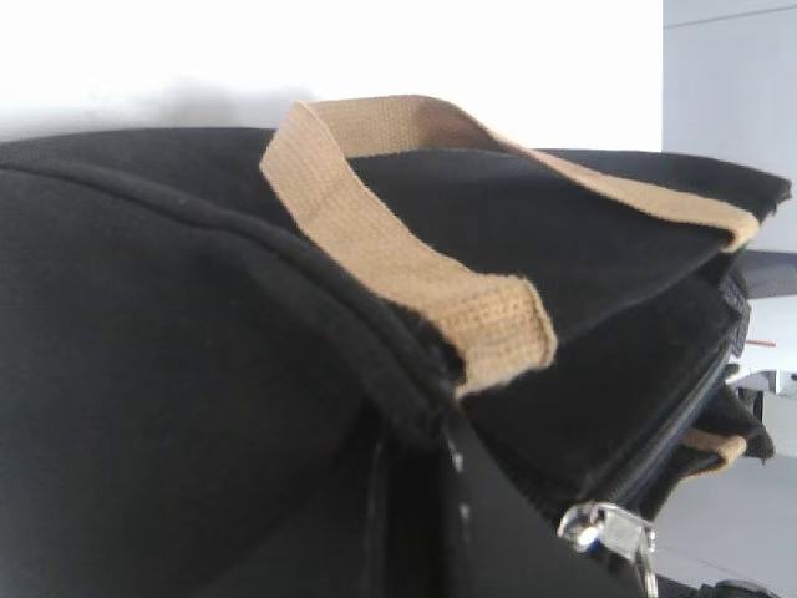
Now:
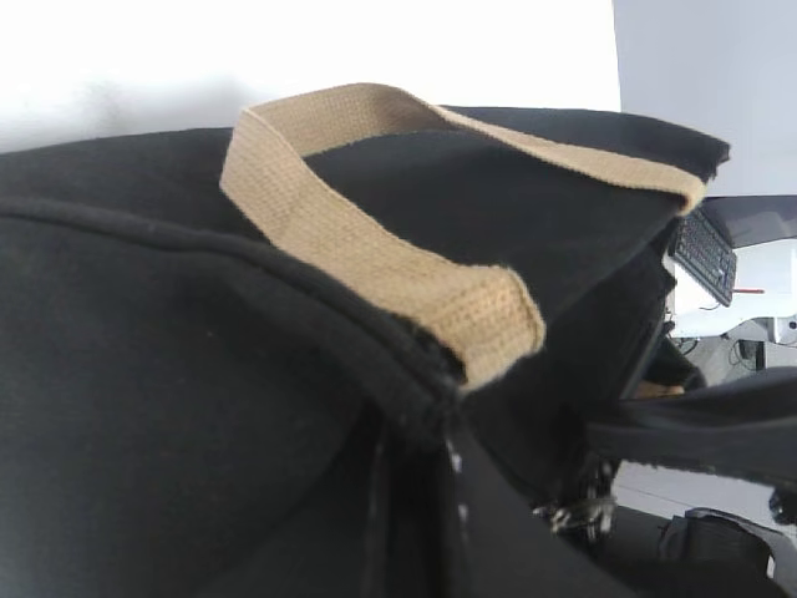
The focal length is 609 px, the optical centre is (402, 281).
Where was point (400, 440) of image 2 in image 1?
on the gripper
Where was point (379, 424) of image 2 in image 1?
on the gripper
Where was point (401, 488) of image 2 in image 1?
on the gripper
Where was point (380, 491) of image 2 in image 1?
on the gripper
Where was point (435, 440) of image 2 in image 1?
on the gripper
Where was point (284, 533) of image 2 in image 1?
on the gripper
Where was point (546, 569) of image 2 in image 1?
on the gripper
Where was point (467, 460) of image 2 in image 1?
on the gripper
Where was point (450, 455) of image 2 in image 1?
on the gripper
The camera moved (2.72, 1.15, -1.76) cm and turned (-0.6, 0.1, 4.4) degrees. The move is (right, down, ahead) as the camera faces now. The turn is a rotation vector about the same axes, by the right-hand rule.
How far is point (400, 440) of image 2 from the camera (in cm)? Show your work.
Match in image 1: it moves with the camera, so can't triangulate
Estimated depth ≈ 8.8 cm
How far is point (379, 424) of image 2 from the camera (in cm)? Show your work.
Match in image 1: it moves with the camera, so can't triangulate
Estimated depth ≈ 9.6 cm
